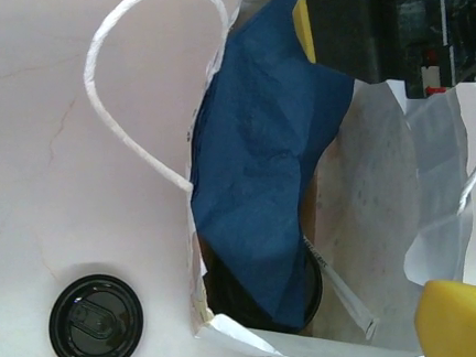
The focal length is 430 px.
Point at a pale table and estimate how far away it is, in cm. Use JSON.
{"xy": [3, 157], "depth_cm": 51.6}
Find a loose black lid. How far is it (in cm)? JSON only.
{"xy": [96, 323], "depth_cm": 42.9}
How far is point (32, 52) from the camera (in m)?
0.580
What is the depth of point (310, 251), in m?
0.349
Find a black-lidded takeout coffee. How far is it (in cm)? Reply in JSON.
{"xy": [312, 287], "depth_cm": 33.0}
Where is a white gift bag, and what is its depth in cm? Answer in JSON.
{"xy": [389, 199], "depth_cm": 30.0}
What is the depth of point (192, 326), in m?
0.434
